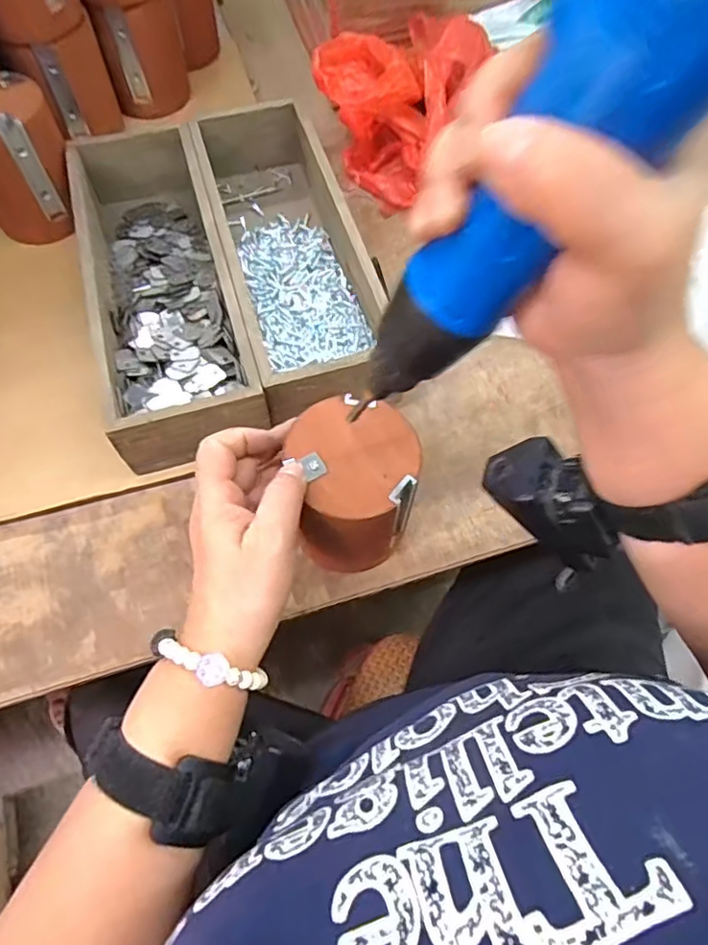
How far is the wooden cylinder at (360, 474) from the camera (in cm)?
36.7
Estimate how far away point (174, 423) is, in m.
0.421
